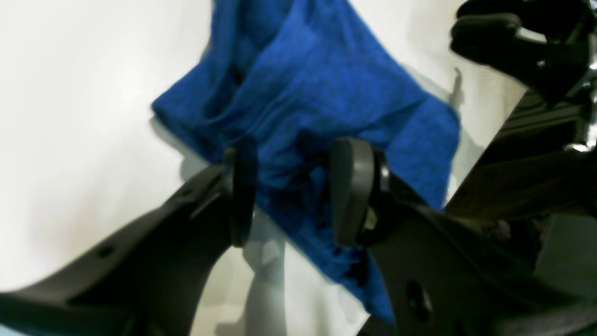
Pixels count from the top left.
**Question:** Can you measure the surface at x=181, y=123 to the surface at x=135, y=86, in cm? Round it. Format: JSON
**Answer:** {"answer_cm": 3}

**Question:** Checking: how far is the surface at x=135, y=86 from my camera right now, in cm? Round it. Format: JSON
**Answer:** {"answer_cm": 13}

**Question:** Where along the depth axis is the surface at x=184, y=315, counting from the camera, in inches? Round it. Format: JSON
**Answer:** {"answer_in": 3}

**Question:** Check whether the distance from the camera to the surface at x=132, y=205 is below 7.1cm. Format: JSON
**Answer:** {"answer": false}

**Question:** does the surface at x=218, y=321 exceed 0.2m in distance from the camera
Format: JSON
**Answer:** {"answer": false}

